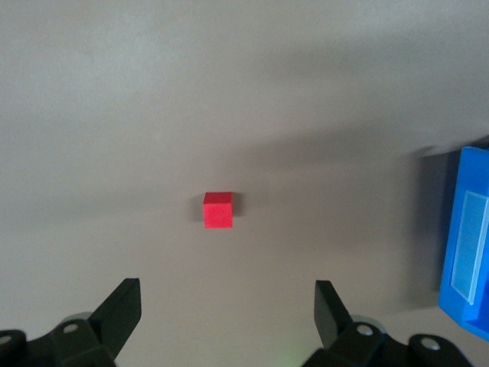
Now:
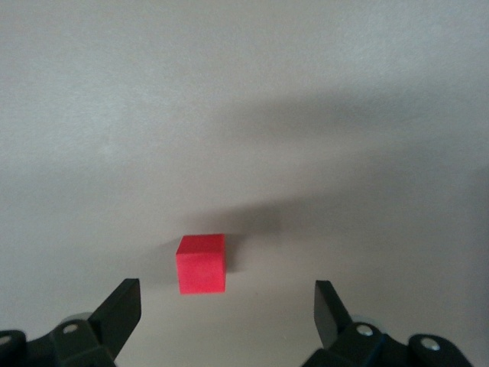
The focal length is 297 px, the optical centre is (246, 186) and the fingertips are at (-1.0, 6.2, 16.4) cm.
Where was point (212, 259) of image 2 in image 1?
[225, 208]
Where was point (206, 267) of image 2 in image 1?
[221, 213]
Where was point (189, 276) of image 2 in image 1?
[210, 217]
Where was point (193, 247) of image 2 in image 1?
[213, 199]
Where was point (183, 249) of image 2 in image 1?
[207, 200]
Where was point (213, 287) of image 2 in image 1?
[225, 224]
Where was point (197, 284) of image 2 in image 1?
[215, 222]
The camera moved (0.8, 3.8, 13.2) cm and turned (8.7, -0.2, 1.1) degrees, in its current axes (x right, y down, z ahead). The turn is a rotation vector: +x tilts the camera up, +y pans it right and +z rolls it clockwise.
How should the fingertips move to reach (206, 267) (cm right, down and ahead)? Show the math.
Same point in image 1: (221, 213)
Lens distortion: too large to triangulate
Depth ≈ 20.6 cm
Right of the camera = (x - centre x) · depth / focal length = (206 - 246) · 20.6 / 297 = -2.8 cm
Down from the camera = (y - centre y) · depth / focal length = (267 - 186) · 20.6 / 297 = 5.6 cm
From the fingertips = (right, down, depth) - fingertips = (-2.8, 5.6, 20.6) - (-1.0, 6.2, 16.4) = (-1.8, -0.6, 4.2) cm
Between the fingers? no
